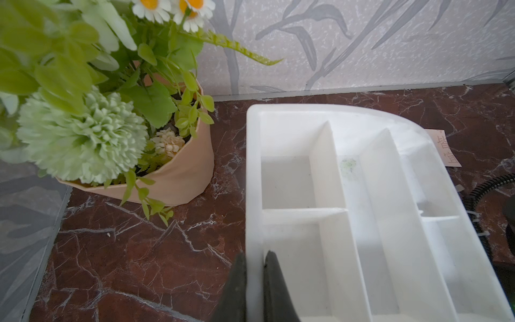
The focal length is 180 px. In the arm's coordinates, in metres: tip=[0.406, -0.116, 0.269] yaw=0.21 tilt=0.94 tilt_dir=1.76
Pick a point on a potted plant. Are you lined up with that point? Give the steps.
Potted plant: pixel (106, 108)
Going straight down, the gripper lands at: (256, 262)
Gap right in the picture ≈ -0.096 m
Gap up in the picture ≈ 0.082 m
Picture right, in the arm's axes = (cos(yaw), sin(yaw)) = (cos(0.21), sin(0.21)) = (0.978, 0.208)
Picture up, in the arm's axes = (-sin(yaw), cos(yaw)) = (-0.208, 0.978)
Move = gap right × picture right + gap up × picture up = -0.096 × (0.978, 0.208) + 0.082 × (-0.208, 0.978) = (-0.111, 0.060) m
New position = tip + move = (0.406, -0.116) + (-0.111, 0.060) = (0.295, -0.056) m
Length of the move = √((-0.111)² + 0.060²) = 0.126 m
Lined up (within 0.02 m)? 0.126 ≥ 0.02, so no
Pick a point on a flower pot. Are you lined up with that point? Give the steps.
Flower pot: pixel (183, 178)
Going straight down, the gripper lands at: (256, 262)
Gap right in the picture ≈ -0.098 m
Gap up in the picture ≈ 0.093 m
Picture right, in the arm's axes = (cos(yaw), sin(yaw)) = (cos(0.21), sin(0.21)) = (0.978, 0.208)
Picture up, in the arm's axes = (-sin(yaw), cos(yaw)) = (-0.208, 0.978)
Move = gap right × picture right + gap up × picture up = -0.098 × (0.978, 0.208) + 0.093 × (-0.208, 0.978) = (-0.115, 0.071) m
New position = tip + move = (0.406, -0.116) + (-0.115, 0.071) = (0.291, -0.045) m
Length of the move = √((-0.115)² + 0.071²) = 0.135 m
Lined up (within 0.02 m)? 0.135 ≥ 0.02, so no
